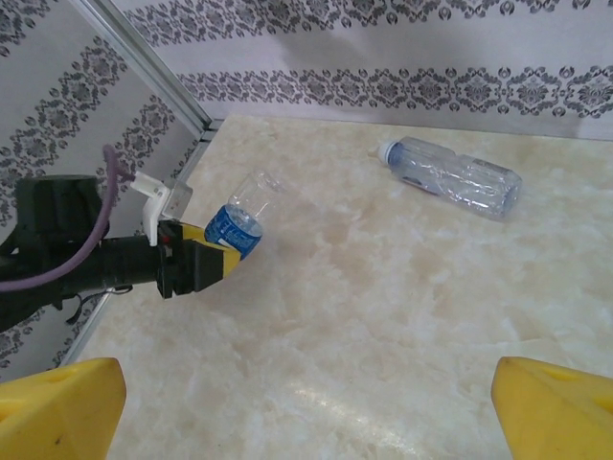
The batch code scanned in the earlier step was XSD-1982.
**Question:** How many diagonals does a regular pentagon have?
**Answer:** Five

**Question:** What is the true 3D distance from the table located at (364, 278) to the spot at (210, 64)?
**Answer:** about 460 millimeters

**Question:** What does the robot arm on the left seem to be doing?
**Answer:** Gripping a plastic bottle

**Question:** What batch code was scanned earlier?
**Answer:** XSD-1982

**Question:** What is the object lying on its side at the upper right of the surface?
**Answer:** It is a clear plastic bottle.

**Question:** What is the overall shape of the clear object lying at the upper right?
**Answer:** Long and roughly cylindrical

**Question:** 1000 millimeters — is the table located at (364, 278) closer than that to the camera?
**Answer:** yep

